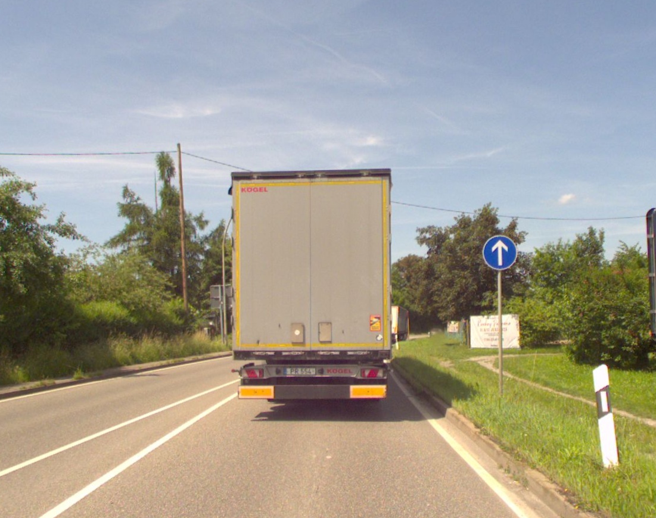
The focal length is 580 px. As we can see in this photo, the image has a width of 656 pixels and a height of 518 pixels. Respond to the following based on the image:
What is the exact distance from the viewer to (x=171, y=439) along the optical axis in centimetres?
761

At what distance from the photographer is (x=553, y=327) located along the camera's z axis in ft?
95.6

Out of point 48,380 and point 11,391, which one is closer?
point 11,391

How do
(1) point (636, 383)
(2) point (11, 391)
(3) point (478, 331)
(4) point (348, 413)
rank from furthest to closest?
(3) point (478, 331), (1) point (636, 383), (2) point (11, 391), (4) point (348, 413)

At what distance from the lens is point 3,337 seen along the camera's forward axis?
53.2ft

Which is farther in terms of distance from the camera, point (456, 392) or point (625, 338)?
point (625, 338)

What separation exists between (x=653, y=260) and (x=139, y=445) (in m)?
11.2

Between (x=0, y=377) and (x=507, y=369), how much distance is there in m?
16.1

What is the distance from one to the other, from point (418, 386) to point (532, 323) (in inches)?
730

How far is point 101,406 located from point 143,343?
13166 mm

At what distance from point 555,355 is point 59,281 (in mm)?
19906

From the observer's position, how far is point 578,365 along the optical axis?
19.3 meters

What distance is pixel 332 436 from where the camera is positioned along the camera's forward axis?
26.3 ft

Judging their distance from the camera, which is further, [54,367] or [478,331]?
[478,331]

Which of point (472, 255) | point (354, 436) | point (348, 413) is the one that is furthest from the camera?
point (472, 255)

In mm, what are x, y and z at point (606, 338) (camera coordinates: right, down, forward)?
(8708, 2517, 18088)

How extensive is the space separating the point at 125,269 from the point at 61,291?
7.90 meters

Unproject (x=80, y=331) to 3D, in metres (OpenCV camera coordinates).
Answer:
(-8.82, 2.60, 20.20)

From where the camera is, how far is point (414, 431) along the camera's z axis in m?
8.42

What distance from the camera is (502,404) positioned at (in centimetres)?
852

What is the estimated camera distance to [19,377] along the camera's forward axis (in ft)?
50.5

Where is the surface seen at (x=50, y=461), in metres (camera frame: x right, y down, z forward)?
(-3.21, 2.31, 6.40)

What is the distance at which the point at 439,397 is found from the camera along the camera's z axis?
1078 centimetres
